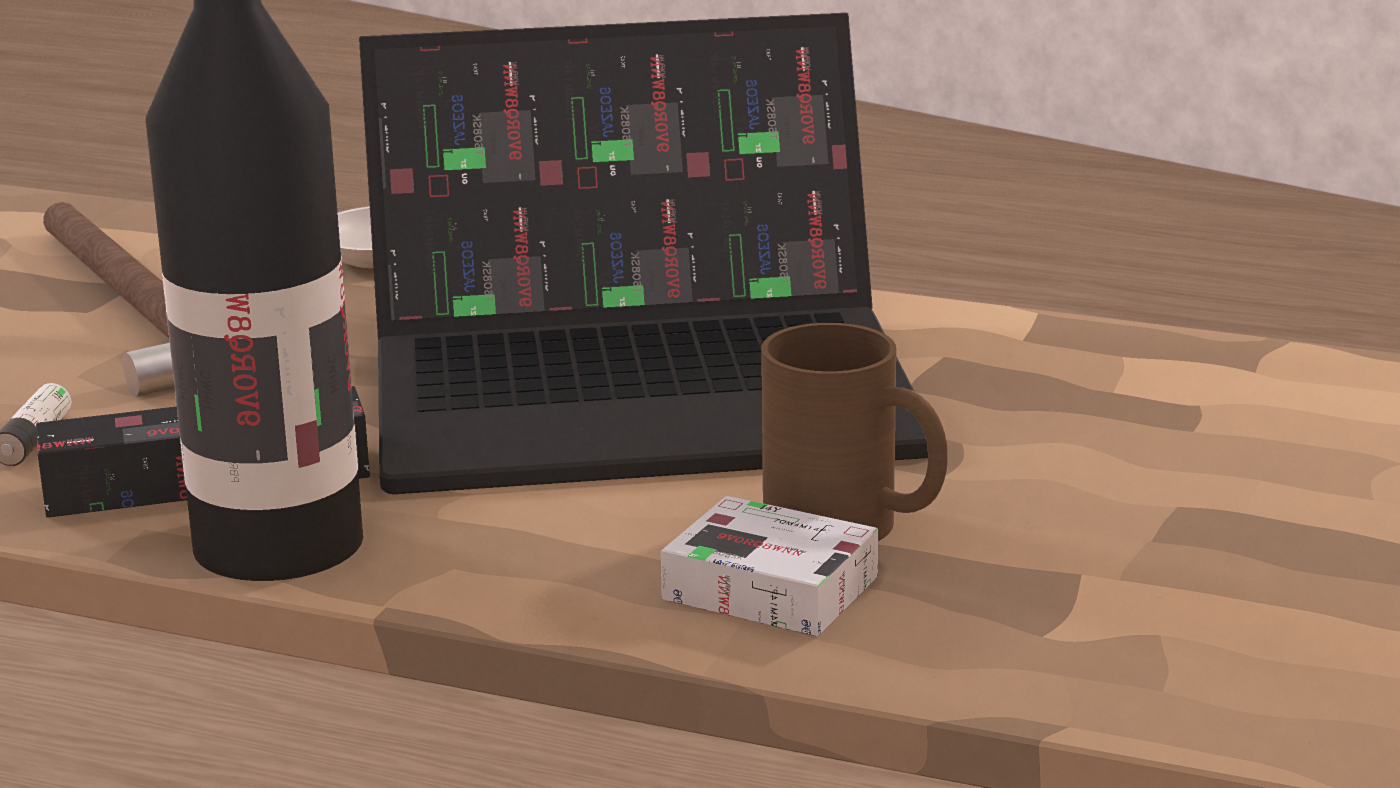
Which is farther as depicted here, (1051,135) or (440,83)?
(1051,135)

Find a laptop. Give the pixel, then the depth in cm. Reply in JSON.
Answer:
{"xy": [605, 242], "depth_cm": 154.7}

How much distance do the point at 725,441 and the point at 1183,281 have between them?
2.525 metres

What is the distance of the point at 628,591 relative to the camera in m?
1.241

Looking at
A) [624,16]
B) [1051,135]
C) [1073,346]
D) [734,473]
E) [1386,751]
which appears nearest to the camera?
[1386,751]

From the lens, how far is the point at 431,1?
5.310 metres

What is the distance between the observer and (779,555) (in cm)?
121.3

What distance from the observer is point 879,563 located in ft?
4.148

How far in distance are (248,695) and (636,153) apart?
1.309 meters

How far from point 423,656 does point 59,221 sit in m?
0.630

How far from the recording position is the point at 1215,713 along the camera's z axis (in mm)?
1123

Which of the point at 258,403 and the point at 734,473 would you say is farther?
the point at 734,473

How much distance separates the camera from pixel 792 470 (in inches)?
49.86

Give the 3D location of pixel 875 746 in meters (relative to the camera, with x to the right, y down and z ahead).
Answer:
(0.080, 0.161, 1.136)

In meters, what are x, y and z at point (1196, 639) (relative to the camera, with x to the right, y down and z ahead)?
(0.236, 0.117, 1.186)

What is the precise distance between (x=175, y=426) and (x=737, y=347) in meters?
0.346

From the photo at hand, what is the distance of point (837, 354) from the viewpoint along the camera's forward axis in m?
1.305

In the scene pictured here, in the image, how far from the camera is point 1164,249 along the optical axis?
391.9cm

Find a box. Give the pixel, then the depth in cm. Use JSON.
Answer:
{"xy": [770, 565], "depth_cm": 120.3}
